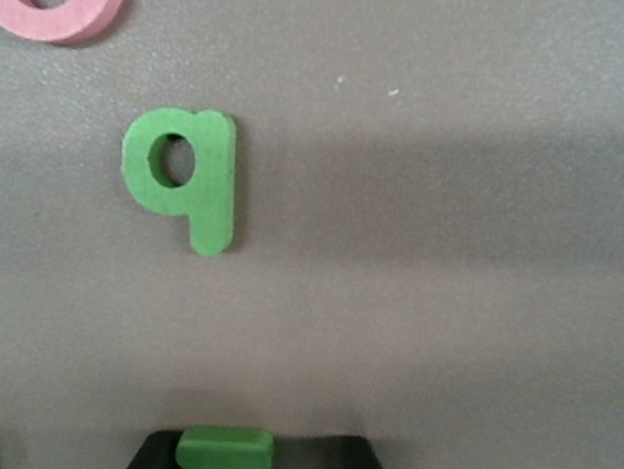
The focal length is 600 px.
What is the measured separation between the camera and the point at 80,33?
13.0cm

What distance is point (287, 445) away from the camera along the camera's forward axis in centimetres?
15.2

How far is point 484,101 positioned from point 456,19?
0.02m

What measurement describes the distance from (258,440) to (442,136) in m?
0.09

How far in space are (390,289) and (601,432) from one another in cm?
6.5

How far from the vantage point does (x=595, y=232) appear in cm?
14.0

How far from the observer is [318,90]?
0.14 m

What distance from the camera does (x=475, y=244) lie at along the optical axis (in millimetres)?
142

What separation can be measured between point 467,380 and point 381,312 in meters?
0.03

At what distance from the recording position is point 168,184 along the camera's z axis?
13.5cm

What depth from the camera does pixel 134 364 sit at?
14.9cm

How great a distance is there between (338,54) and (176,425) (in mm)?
100

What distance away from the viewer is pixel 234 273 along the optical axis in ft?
0.47

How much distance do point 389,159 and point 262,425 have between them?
0.241 feet

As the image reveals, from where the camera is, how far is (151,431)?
0.499ft

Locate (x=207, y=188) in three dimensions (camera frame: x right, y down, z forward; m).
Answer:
(-0.023, -0.010, 0.133)

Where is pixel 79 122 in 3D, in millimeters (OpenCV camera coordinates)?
(-55, -26, 139)

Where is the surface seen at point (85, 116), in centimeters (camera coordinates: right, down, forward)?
(-5.3, -2.8, 13.9)
